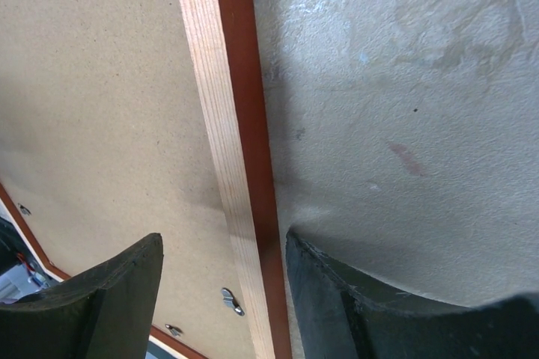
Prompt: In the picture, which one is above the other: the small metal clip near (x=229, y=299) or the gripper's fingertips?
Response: the gripper's fingertips

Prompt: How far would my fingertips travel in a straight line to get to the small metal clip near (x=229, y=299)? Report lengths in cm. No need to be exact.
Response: 7

